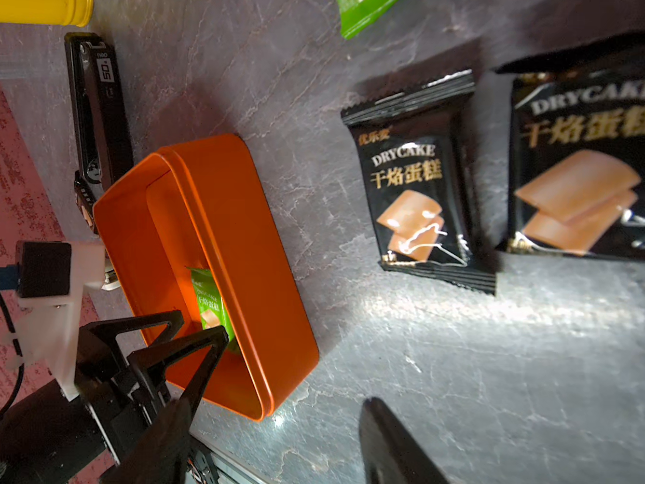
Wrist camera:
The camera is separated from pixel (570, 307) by 15cm.
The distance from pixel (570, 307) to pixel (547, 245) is 4cm.
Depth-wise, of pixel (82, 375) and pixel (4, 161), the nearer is pixel (82, 375).
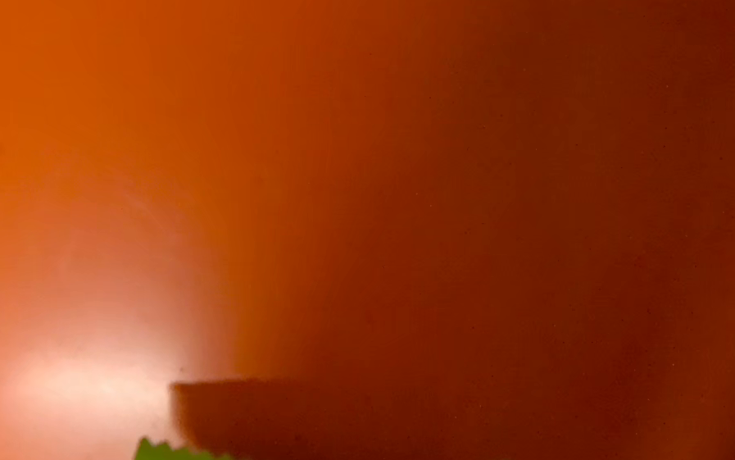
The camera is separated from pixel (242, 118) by 7cm.
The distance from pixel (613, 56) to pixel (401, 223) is 3cm.
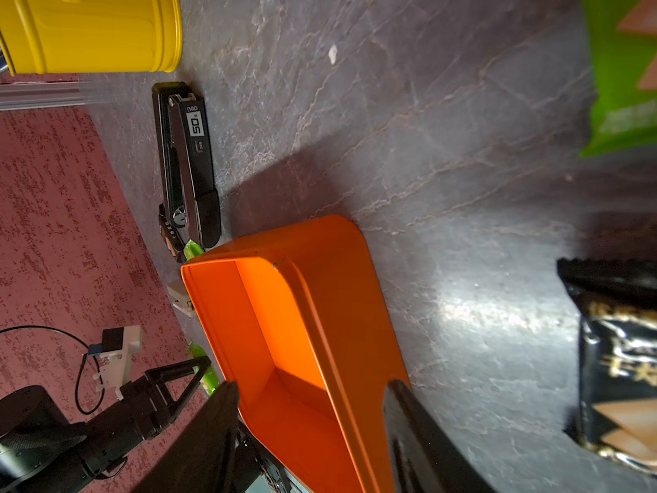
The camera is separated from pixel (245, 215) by 26cm.
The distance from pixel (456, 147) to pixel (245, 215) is 19cm.
